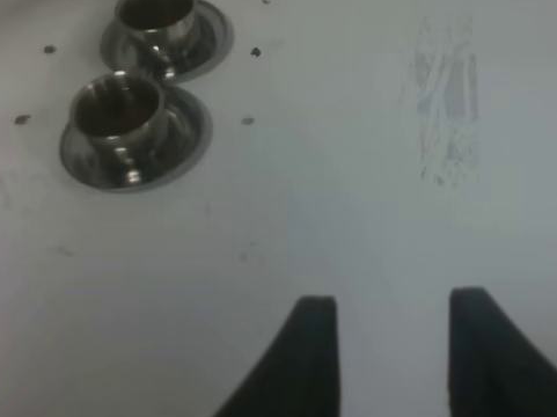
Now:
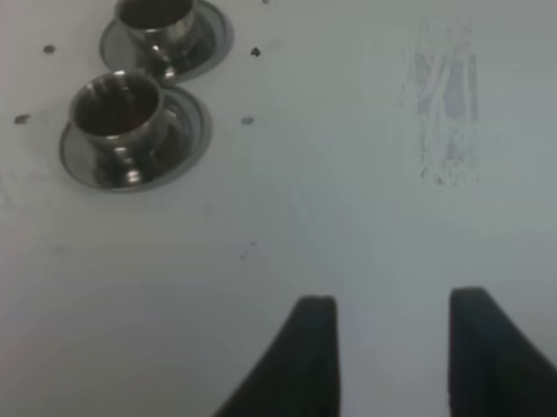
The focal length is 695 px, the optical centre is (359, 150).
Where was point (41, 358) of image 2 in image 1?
[41, 358]
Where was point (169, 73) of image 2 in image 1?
[169, 73]
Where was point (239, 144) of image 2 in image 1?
[239, 144]
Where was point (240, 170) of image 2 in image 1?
[240, 170]
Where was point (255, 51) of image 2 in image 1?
[255, 51]
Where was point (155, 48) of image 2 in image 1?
[156, 48]
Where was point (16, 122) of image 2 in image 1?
[16, 122]
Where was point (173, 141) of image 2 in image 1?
[173, 142]
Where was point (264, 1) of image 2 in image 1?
[264, 2]
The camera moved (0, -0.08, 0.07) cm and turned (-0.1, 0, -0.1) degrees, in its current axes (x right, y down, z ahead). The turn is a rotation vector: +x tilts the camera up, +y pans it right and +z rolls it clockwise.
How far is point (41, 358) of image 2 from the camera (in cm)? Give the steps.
Match in image 1: (41, 358)
Lens distortion: small
Corrected for the turn = (41, 358) rotated by (0.1, 0, 0.1) degrees = (41, 356)
Disparity in y = 356 - 358 = -2 px, too small to triangulate
Estimated depth ≈ 38.1 cm
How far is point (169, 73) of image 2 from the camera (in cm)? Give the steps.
Match in image 1: (169, 73)
Lens distortion: small
Corrected for the turn = (169, 73) rotated by (0.1, 0, 0.1) degrees = (169, 71)
Disparity in y = 71 - 73 = -2 px, too small to triangulate
Estimated depth ≈ 51.3 cm
